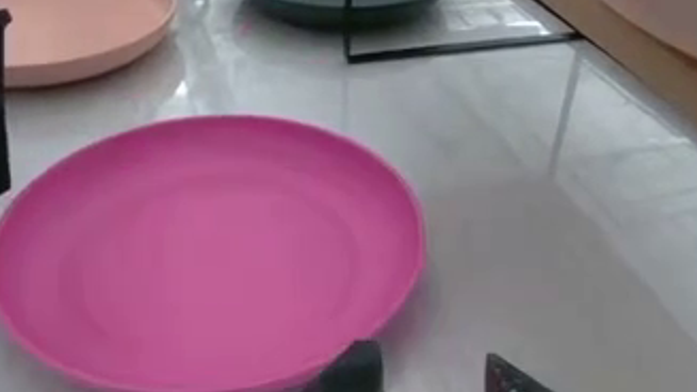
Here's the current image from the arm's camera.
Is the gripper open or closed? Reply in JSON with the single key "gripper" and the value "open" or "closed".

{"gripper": "open"}

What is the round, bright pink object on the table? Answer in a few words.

A plate

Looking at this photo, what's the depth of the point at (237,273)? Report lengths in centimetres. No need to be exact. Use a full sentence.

Looking through the camera, the point at (237,273) is about 33 centimeters away.

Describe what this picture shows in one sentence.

A bright pink plate sits on a shiny pale surface, with parts of a peach dish and a dark green dish behind it and the dark tips of a gripper at the bottom edge.

